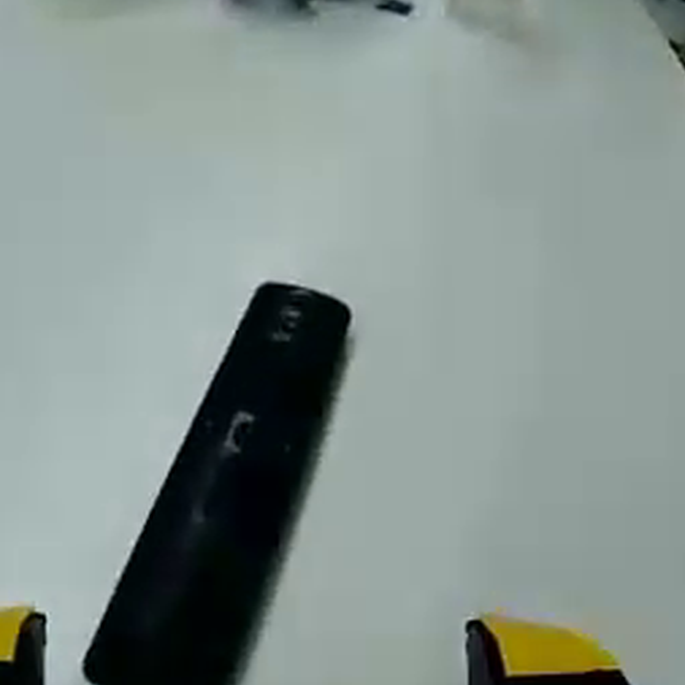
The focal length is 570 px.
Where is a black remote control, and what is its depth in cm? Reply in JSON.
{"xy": [177, 624], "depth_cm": 13.8}
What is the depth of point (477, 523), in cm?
17.5
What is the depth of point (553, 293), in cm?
24.7
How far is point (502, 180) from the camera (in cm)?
30.2
